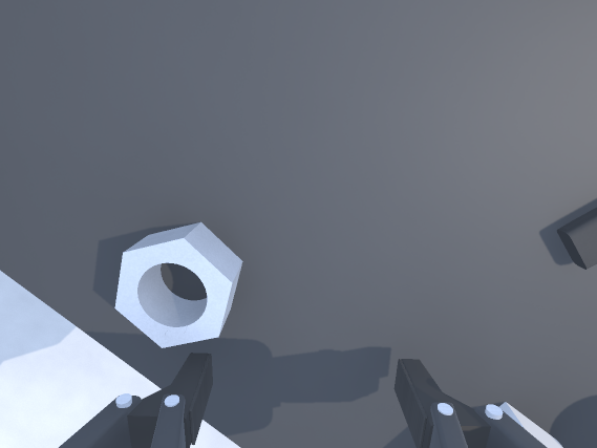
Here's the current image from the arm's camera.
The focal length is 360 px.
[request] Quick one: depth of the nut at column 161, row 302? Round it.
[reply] Roughly 13cm
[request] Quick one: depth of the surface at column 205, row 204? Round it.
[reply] Roughly 13cm
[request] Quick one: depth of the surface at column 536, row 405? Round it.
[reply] Roughly 15cm
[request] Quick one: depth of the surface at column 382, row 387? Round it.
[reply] Roughly 15cm
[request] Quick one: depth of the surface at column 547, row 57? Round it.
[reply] Roughly 12cm
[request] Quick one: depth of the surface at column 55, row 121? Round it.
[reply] Roughly 13cm
